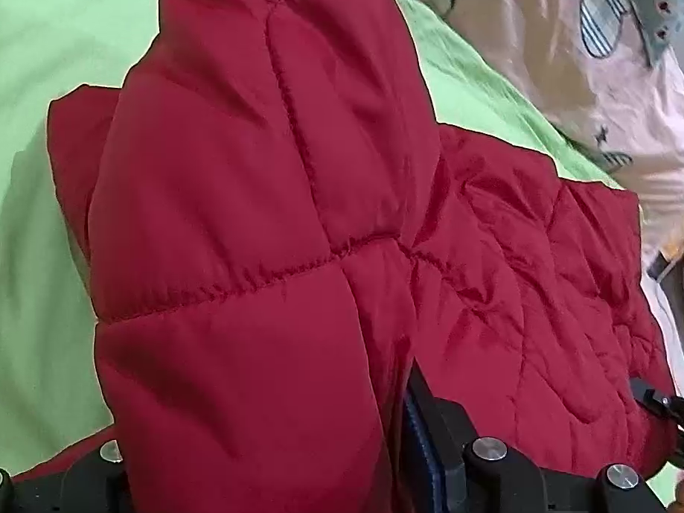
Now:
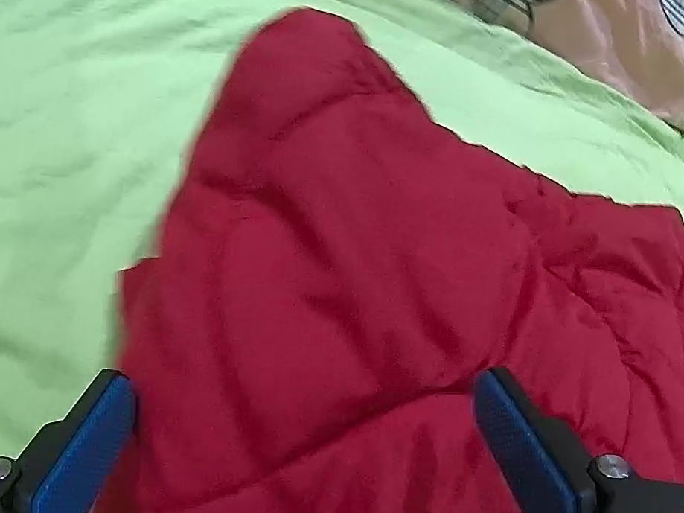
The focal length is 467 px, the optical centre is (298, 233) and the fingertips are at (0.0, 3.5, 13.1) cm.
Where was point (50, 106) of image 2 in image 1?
out of view
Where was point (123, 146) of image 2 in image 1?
[37, 38]
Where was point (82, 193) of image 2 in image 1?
out of view
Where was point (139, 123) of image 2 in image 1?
[56, 19]
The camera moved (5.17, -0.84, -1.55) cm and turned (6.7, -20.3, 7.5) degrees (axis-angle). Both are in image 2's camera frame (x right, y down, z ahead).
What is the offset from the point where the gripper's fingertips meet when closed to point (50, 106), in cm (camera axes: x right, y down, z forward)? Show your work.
In image 1: out of view, so can't triangulate
Estimated depth ≈ 29.0 cm
Right of the camera ≈ -17.6 cm
Down from the camera ≈ -9.0 cm
Offset = (right, down, depth) − fingertips = (-17.6, -9.0, 29.0) − (0.0, 3.5, 13.1) = (-17.6, -12.5, 15.9) cm
Between the fingers? no
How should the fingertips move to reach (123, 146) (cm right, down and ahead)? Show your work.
In image 1: (37, 38)
Lens distortion: too large to triangulate
Estimated depth ≈ 28.3 cm
Right of the camera ≈ -11.3 cm
Down from the camera ≈ -5.6 cm
Offset = (right, down, depth) − fingertips = (-11.3, -5.6, 28.3) − (0.0, 3.5, 13.1) = (-11.3, -9.1, 15.2) cm
Between the fingers? no
